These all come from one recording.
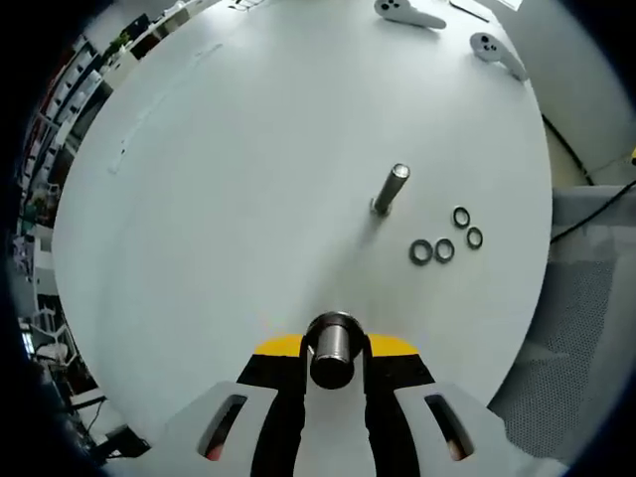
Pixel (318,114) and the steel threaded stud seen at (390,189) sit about 0.116 meters from each other.
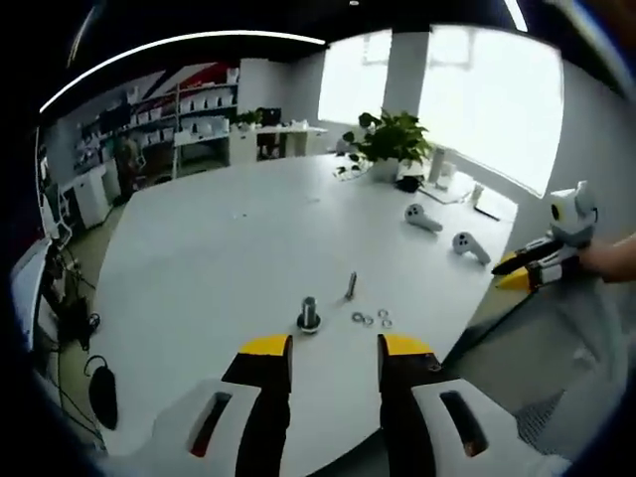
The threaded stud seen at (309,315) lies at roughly 0.288 meters from the camera.
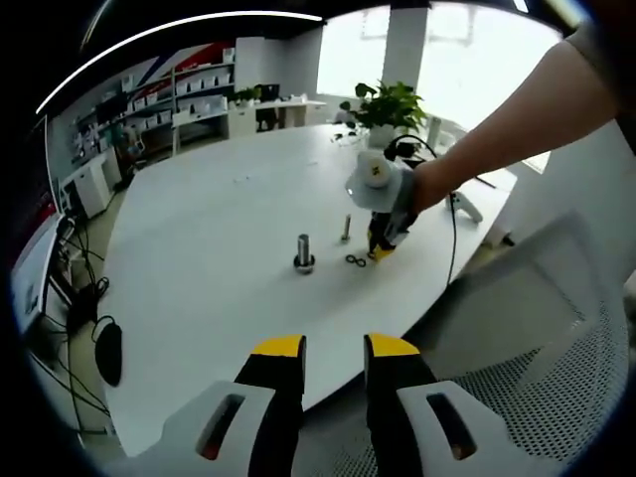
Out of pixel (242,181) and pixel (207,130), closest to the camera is pixel (242,181).
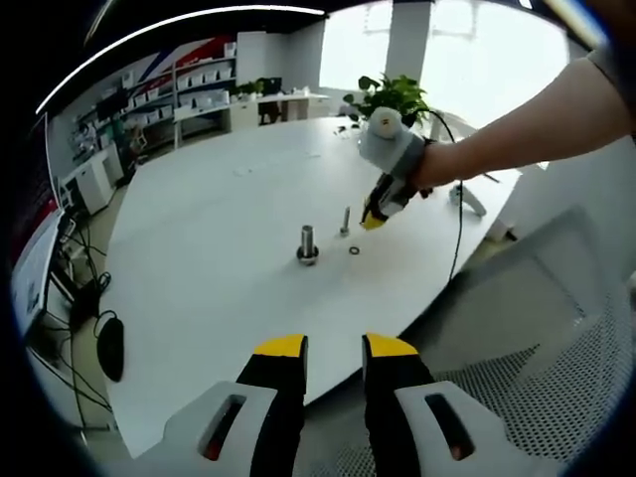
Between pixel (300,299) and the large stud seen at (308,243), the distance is 0.086 meters.
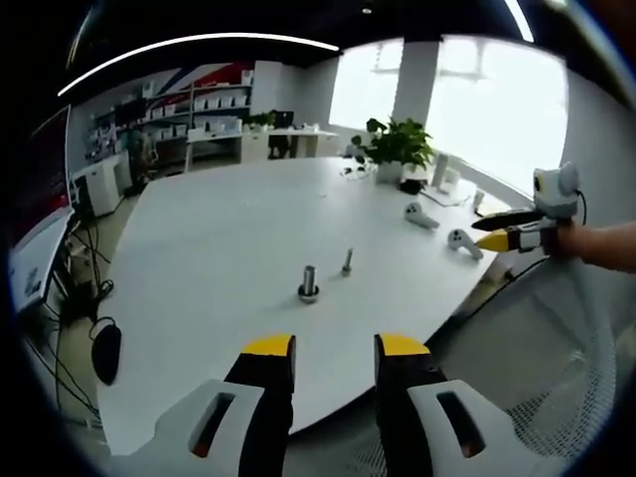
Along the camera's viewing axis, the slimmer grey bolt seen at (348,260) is 0.416 meters out.
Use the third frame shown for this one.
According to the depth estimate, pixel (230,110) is 2.326 meters from the camera.
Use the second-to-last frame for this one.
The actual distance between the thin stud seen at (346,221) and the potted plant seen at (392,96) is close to 0.781 meters.
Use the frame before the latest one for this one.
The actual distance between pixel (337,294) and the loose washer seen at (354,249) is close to 0.101 meters.
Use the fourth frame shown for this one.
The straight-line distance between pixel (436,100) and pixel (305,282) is 3.130 meters.
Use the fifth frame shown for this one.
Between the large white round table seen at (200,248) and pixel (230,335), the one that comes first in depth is pixel (230,335).
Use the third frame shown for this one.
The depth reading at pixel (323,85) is 3.598 meters.
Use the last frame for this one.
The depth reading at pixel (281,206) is 0.663 meters.
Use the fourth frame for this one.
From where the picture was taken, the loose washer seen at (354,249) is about 0.384 meters away.
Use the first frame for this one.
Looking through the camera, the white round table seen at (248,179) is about 0.164 meters away.
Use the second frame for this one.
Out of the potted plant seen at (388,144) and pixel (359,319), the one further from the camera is the potted plant seen at (388,144).
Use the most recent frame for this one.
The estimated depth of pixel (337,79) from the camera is 3.673 meters.
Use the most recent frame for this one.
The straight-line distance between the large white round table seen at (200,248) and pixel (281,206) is 0.306 meters.
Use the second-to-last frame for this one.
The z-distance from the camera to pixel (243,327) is 0.260 meters.
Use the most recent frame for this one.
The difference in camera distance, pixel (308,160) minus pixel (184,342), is 1.004 meters.
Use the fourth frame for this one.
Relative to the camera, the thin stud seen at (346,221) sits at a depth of 0.394 meters.
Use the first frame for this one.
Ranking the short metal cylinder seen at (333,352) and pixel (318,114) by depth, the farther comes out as pixel (318,114).
